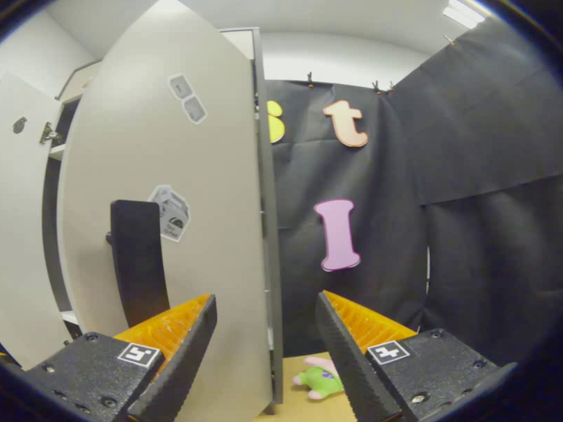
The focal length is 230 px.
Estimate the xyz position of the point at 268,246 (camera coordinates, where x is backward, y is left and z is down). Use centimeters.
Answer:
(-30.3, 1.8, 5.5)

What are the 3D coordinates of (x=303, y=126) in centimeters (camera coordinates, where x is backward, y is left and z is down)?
(-90.7, -10.0, -41.7)

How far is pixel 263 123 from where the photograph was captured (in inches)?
12.60

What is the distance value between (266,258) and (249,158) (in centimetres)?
16.0

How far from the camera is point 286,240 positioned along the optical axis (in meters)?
0.808

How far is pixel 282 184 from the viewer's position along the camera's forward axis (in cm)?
84.4

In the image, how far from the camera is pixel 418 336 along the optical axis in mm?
70

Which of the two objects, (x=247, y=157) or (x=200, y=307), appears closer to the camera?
(x=200, y=307)

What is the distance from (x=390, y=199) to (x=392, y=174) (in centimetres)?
12.6

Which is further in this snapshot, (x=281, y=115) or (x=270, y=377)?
(x=281, y=115)

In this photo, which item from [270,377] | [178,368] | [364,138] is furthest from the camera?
[364,138]

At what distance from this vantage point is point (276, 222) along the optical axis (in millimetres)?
310

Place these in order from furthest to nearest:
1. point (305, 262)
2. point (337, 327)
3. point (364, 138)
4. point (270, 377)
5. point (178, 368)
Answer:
point (364, 138) > point (305, 262) > point (270, 377) > point (337, 327) > point (178, 368)

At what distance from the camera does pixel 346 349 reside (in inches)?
3.22

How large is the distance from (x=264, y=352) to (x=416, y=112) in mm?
1129

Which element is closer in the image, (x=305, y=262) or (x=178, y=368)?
(x=178, y=368)

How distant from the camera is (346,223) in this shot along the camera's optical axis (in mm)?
828

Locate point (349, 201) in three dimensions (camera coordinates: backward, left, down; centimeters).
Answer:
(-84.4, -26.4, -3.9)

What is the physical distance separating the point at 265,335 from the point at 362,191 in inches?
28.98

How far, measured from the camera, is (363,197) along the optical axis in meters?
0.859

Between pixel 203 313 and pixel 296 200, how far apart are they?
738 mm

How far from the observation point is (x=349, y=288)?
0.812 meters

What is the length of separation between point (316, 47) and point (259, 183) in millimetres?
1302
